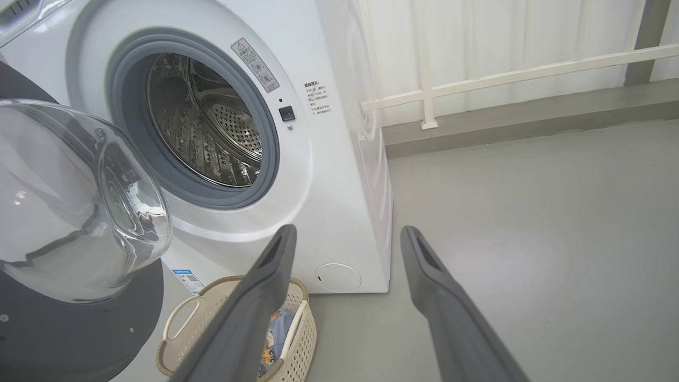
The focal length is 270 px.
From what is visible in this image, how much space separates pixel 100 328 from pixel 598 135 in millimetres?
1427

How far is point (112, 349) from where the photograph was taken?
12.07 inches

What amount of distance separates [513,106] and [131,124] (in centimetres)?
134.8

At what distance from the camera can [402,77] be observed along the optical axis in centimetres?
109.4

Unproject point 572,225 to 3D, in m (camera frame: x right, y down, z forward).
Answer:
(0.575, 0.084, 0.630)

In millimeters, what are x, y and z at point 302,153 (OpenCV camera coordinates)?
(-63, -63, 449)

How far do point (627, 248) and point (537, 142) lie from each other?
0.565 meters

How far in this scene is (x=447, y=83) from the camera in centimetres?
109.1

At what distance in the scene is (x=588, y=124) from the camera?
0.960 metres

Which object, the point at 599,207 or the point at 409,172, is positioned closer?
the point at 599,207

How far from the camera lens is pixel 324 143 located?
41.2cm

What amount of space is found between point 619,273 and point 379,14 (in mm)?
1045

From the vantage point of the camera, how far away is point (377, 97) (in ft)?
3.713

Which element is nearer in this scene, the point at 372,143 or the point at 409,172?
the point at 372,143

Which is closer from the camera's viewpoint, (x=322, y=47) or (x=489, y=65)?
(x=322, y=47)

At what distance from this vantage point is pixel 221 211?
1.863 ft

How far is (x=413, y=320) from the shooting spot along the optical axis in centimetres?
53.7

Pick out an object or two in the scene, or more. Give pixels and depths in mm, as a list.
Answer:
- basket (298, 341): 447 mm
